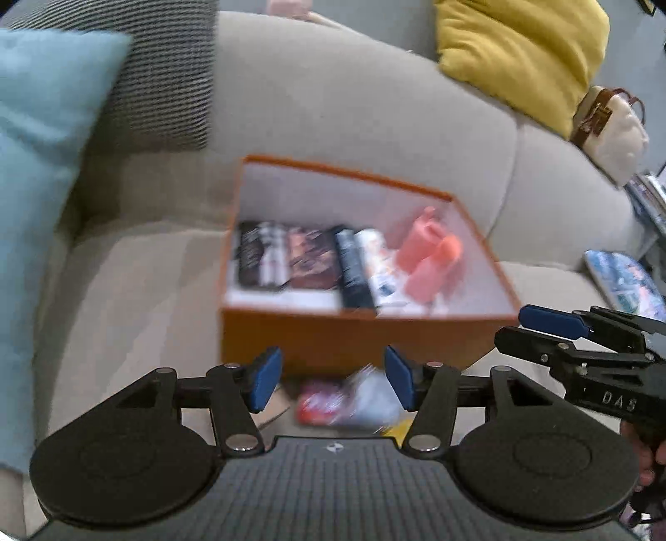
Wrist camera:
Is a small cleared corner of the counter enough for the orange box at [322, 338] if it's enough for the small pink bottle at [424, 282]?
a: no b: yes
a
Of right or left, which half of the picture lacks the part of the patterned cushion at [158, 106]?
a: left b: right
b
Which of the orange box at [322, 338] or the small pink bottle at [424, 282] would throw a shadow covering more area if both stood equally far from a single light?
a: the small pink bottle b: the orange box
b
